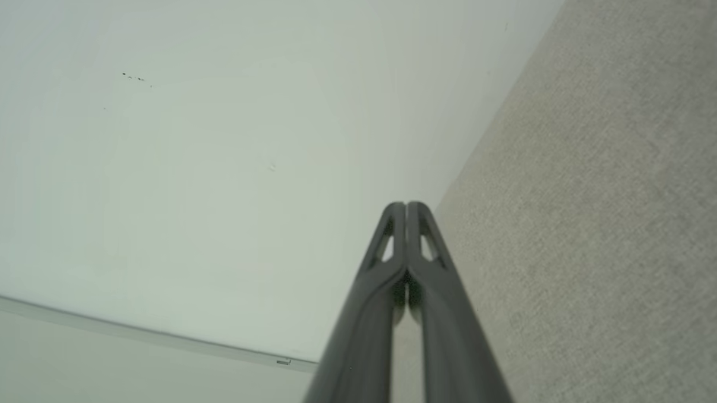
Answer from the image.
Could you estimate how much farther the spot at (309, 276) is from the camera than the spot at (349, 165) in inches? 7.2
Is the spot at (311, 138) less than 40 inches from the camera? Yes
Any idea how far the spot at (309, 276) is from the spot at (681, 26) in inches? 31.2
